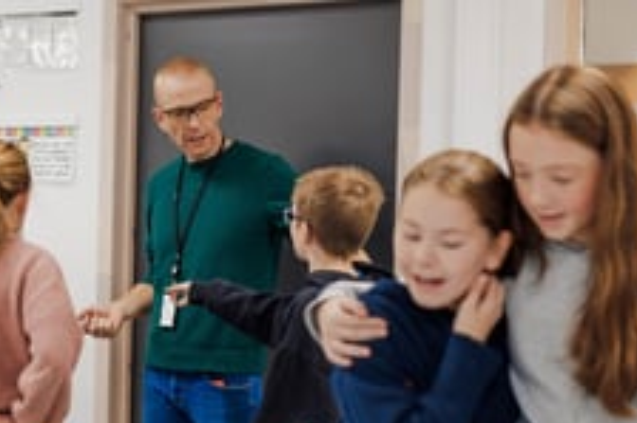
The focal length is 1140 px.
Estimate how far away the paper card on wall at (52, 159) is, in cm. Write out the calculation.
Endpoints: (20, 143), (76, 143)
Physical size ≈ 17.9 cm
Size in the image = 76 − 20 = 56 px
Depth = focal length × physical size / size in the image = 1140 × 17.9 / 56 = 364.4 cm
